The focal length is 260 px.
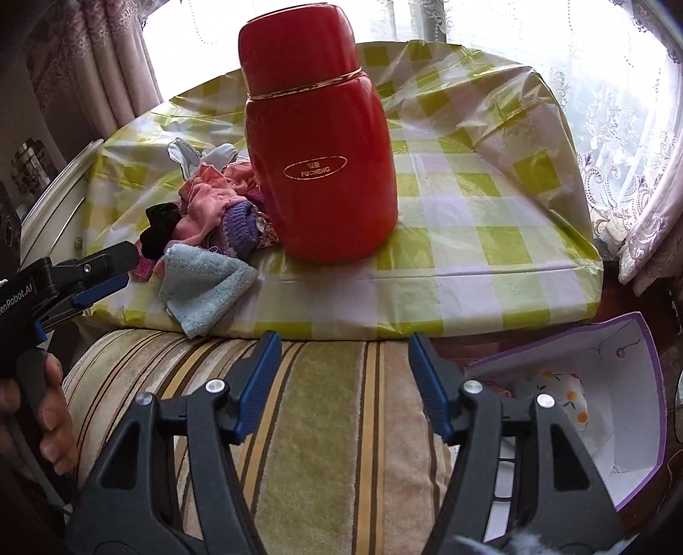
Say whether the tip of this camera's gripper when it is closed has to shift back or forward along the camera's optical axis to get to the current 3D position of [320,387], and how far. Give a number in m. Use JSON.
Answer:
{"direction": "forward", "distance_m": 0.038}

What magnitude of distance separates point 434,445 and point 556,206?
12.06 inches

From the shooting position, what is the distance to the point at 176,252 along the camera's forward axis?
22.8cm

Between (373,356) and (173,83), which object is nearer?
(373,356)

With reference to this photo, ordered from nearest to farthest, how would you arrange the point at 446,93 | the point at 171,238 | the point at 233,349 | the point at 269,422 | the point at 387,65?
the point at 269,422 < the point at 233,349 < the point at 171,238 < the point at 446,93 < the point at 387,65

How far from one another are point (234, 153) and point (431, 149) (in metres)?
0.324

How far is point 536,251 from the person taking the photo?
0.235m

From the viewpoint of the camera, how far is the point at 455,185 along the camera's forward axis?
31.8cm

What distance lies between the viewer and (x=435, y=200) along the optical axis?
0.306 metres

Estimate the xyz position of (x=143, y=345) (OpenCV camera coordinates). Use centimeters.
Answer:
(-21.9, 8.6, 21.2)

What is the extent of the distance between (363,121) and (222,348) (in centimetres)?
22.5

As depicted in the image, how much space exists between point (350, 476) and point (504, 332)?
7.19 inches

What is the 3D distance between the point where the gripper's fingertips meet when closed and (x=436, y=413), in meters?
0.064

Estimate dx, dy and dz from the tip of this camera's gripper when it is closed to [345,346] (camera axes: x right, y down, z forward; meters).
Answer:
(-0.001, 0.030, 0.079)

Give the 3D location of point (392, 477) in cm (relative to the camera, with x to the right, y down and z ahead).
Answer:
(2.6, 11.7, 10.9)

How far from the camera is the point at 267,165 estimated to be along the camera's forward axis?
0.187 meters

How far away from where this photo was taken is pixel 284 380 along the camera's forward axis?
173 mm

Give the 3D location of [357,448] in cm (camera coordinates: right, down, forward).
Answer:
(0.7, 10.5, 12.4)

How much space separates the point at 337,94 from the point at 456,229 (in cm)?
19.2

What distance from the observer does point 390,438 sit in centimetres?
13.0

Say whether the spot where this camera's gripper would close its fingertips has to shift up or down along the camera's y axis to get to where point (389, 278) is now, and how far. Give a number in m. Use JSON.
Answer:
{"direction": "up", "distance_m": 0.024}

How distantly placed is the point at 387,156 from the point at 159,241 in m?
0.283

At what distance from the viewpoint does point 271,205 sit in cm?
22.6

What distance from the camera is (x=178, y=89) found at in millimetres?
540

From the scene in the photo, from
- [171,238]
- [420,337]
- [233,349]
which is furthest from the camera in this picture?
[171,238]

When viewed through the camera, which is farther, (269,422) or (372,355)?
(372,355)

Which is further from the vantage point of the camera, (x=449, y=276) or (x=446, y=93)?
(x=446, y=93)
